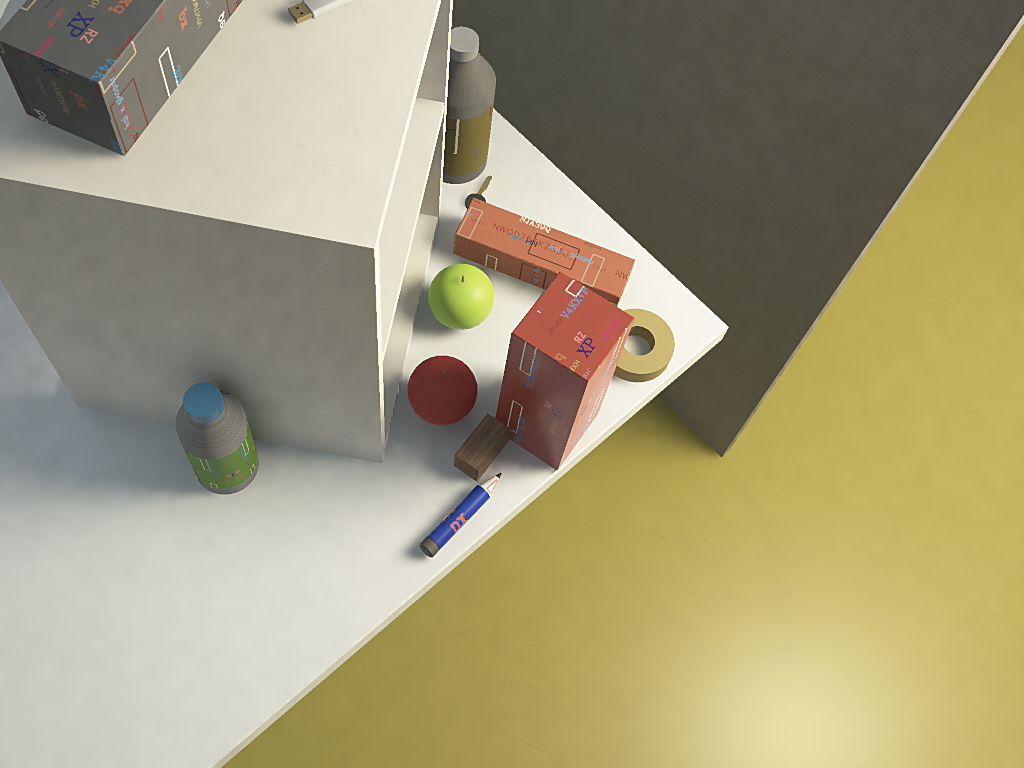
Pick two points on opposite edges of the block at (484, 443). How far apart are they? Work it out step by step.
Real size ≈ 5.5 cm
Edges: (463, 471), (500, 423)
Size in the image = sqrt((500 - 463)^2 + (471 - 423)^2) = 61 px
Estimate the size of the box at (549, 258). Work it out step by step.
Real size ≈ 17.1 cm
Edges: (460, 224), (624, 287)
Size in the image = sqrt((624 - 460)^2 + (287 - 224)^2) = 176 px
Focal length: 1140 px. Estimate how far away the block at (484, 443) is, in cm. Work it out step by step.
Distance from the camera = focal length * real size / size in the image = 1140 * 5.5 / 61 = 102.8 cm
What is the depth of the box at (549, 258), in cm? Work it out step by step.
Distance from the camera = focal length * real size / size in the image = 1140 * 17.1 / 176 = 110.8 cm
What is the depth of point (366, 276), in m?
0.742
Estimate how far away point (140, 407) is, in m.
1.013
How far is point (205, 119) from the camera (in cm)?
74.1
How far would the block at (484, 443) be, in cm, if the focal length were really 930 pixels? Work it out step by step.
Distance from the camera = focal length * real size / size in the image = 930 * 5.5 / 61 = 83.9 cm
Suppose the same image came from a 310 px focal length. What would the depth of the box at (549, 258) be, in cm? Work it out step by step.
Distance from the camera = focal length * real size / size in the image = 310 * 17.1 / 176 = 30.1 cm
